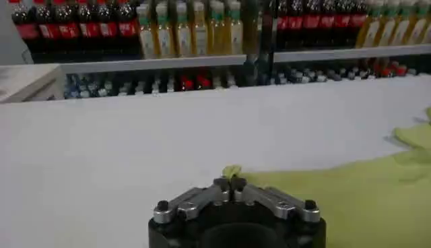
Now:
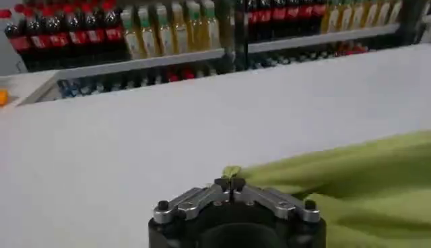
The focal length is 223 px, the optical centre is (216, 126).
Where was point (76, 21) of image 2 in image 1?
[88, 12]
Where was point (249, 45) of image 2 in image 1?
[275, 54]
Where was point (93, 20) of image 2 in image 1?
[106, 12]
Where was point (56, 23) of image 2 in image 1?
[67, 13]
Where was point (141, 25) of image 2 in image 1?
[158, 22]
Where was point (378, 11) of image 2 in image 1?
[425, 27]
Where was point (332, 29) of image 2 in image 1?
[369, 44]
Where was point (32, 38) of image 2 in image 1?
[40, 26]
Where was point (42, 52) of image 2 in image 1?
[50, 43]
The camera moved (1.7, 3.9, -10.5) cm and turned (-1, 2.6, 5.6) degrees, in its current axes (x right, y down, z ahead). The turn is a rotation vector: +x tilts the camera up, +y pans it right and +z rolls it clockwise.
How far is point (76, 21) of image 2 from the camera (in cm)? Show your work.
Same point in image 1: (88, 12)
Lens distortion: small
With the camera's turn undone = (88, 12) rotated by (1, -2.6, -5.6) degrees = (62, 18)
Parallax in x = 62 − 76 = -14 px
Pixels from centre = 62 − 216 = -154 px
Depth = (focal length × move right − pixels from centre × move ahead) / parallax = (223 × 1.7 − (-154) × (-10.5)) / (-14) = (379.1 − 1617) / (-14) = -1237.9 / (-14) = 88.4 cm
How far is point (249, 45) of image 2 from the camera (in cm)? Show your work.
Same point in image 1: (275, 54)
Lens distortion: small
With the camera's turn undone = (275, 54) rotated by (1, -2.6, -5.6) degrees = (257, 46)
Parallax in x = 257 − 249 = 8 px, too small to triangulate
Estimated depth ≈ 107.2 cm
